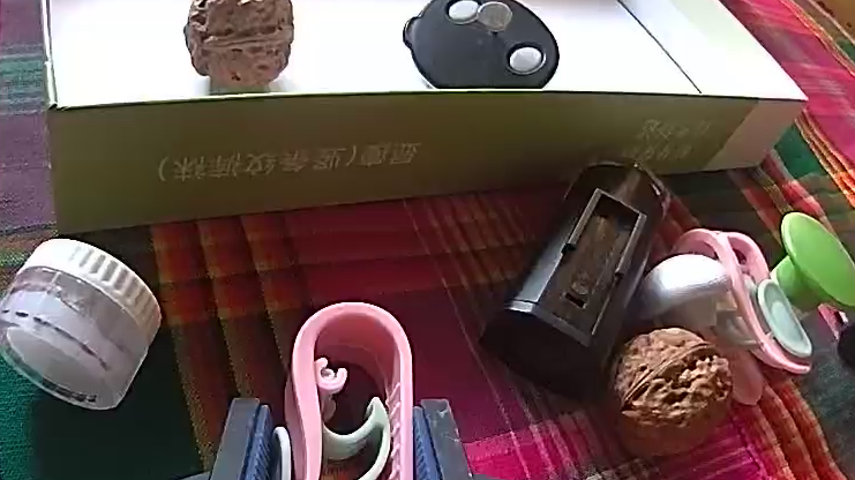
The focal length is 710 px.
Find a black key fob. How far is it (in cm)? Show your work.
Position in the image: (469, 39)
Edge pixels: (404, 37), (553, 37)
Size in the image = 553 - 404 = 149 px
Actual size: about 4.5 cm
Depth = focal length * actual size / size in the image = 710 * 4.5 / 149 = 21.4 cm
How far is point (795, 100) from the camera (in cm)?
20.6
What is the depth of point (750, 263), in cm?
16.8
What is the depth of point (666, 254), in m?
0.187
